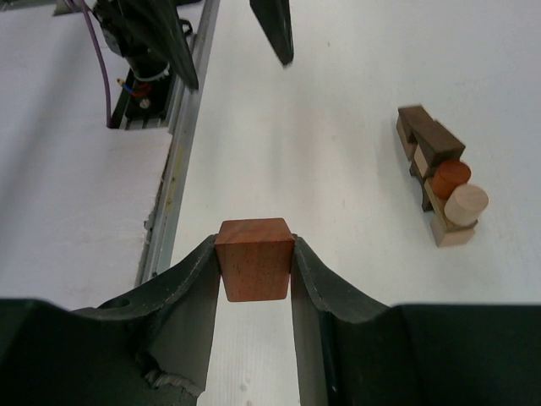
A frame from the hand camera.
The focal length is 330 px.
> What's the depth to the wood block tower located at (x=439, y=173)? (Unit: centimeters) A rough figure will do.
approximately 32 centimeters
> What's the distance to the table located at (x=338, y=101) from the camera position? (Unit: centimeters) A rough figure will do.
approximately 48 centimeters
> Distance of pixel (x=261, y=288) from the lens? (Unit: centimeters) A rough figure will do.
approximately 15 centimeters
> Can you measure the wood block tower located at (x=439, y=173) to the table located at (x=338, y=101)? (Unit: centimeters) A rough figure will do.
approximately 21 centimeters
> Tell me how far into the scene pixel (x=254, y=280) sits, measured from the camera. (Unit: centimeters) A rough figure will do.
approximately 14 centimeters
